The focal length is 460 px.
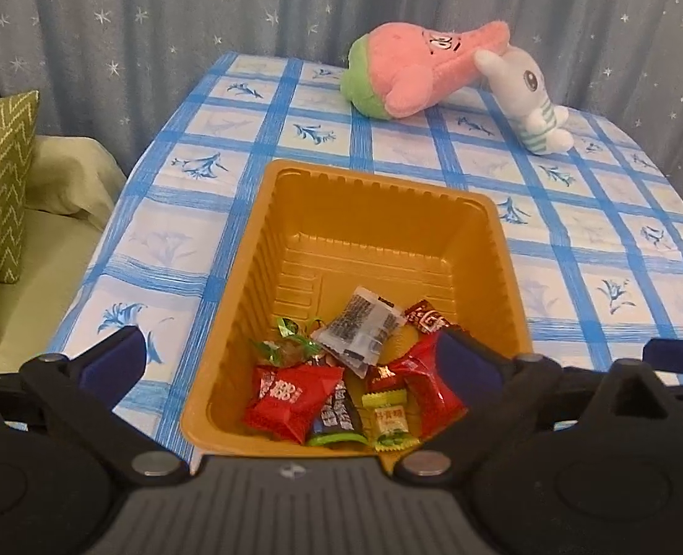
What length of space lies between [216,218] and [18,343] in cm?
49.8

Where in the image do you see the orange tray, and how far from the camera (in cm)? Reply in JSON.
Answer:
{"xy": [369, 205], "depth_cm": 41.5}

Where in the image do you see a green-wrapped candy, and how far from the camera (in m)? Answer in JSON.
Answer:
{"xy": [292, 344], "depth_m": 0.310}

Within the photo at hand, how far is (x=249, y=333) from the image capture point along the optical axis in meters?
0.31

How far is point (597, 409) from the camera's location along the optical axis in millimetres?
74

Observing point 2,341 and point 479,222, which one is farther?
point 2,341

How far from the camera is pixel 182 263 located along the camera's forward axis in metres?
0.39

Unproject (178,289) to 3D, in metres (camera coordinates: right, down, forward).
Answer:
(-0.134, 0.012, 0.365)

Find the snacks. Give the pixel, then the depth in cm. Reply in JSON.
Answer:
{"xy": [338, 415], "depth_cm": 29.3}

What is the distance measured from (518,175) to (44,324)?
0.78 metres

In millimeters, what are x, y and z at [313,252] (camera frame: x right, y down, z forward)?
(-25, -23, 423)

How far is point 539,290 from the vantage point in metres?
0.43

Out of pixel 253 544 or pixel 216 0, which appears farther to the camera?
pixel 216 0

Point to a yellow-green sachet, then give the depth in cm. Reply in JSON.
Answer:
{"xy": [388, 419], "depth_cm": 30.5}

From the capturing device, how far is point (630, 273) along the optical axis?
18.54 inches

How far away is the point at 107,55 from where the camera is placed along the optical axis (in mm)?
750

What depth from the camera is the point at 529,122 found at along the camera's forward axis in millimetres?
577

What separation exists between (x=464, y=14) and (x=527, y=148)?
0.875 ft

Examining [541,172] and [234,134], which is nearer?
[234,134]

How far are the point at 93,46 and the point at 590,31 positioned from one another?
1.01 metres

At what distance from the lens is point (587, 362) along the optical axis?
1.238ft
